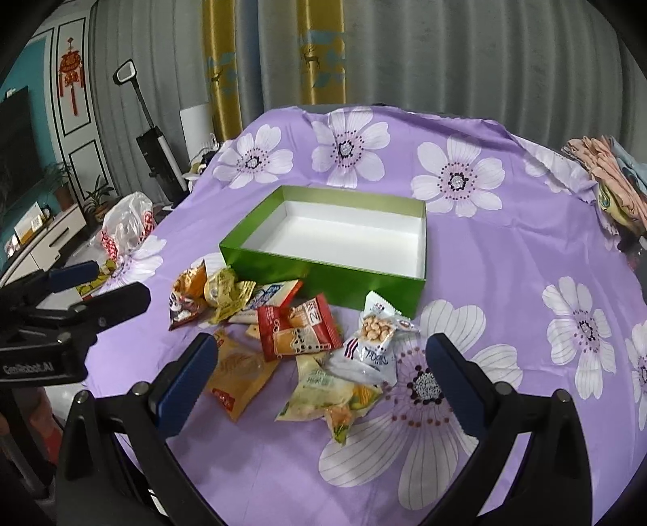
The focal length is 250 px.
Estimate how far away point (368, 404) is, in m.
0.201
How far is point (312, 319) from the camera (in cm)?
26.5
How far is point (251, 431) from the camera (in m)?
0.196
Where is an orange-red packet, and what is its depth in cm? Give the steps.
Location: (304, 329)
Edge pixels: (260, 335), (333, 320)
Size in pixels = sqrt((333 - 260)^2 + (335 - 320)^2) = 75 px
Real size: about 8.1 cm
Distance = focal length * real size / size in pixels = 250 * 8.1 / 75 = 27.0 cm
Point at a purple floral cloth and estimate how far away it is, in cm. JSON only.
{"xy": [531, 289], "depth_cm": 30.2}
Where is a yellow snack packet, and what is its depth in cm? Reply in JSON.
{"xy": [227, 296], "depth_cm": 29.3}
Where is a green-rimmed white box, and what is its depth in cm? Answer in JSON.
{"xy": [351, 243], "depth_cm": 42.3}
